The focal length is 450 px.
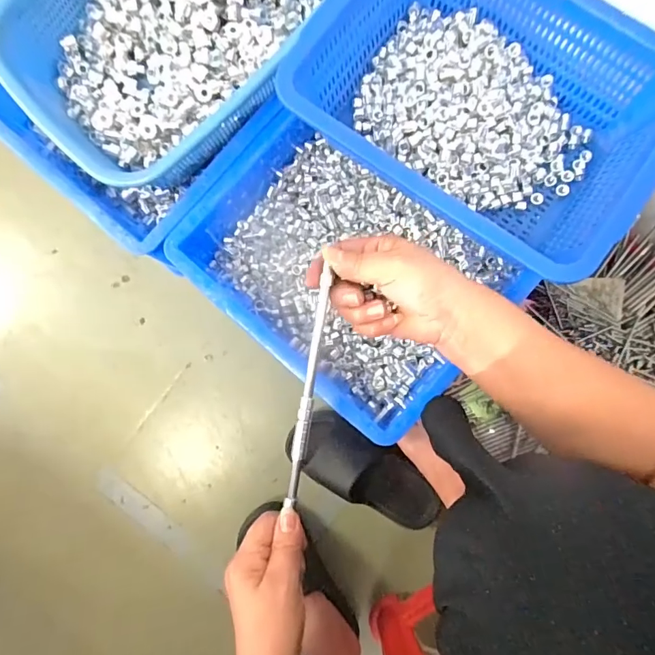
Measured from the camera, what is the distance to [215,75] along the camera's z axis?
48.6 cm

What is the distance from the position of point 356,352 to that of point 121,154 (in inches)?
12.95

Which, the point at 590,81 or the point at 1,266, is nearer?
the point at 590,81

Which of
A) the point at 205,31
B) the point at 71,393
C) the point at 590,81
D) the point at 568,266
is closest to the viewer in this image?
the point at 568,266

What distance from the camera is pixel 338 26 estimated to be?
39.9 centimetres

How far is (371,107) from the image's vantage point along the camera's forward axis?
1.479ft

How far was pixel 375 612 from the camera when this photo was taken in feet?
2.24

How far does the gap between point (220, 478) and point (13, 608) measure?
42.1 cm

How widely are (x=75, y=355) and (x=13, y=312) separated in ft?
0.44

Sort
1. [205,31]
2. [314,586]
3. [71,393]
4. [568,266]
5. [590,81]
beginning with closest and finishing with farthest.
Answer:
1. [568,266]
2. [590,81]
3. [205,31]
4. [314,586]
5. [71,393]

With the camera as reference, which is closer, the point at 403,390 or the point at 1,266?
the point at 403,390

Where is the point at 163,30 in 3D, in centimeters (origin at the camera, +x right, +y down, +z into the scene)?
(-17.5, -31.9, 49.7)

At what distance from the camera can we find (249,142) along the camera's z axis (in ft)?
1.54

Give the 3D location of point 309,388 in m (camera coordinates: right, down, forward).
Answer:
(-0.013, 0.050, 0.360)

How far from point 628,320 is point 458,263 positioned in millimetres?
286

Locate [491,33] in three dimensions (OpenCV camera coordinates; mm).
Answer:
(160, -284, 429)

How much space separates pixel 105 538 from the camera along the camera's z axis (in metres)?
0.75

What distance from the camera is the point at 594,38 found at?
0.39 m

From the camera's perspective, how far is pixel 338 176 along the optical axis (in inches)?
19.64

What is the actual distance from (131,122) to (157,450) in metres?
0.50

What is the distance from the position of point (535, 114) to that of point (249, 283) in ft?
1.14

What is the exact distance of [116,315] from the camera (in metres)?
0.80

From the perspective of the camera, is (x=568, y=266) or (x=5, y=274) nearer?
(x=568, y=266)
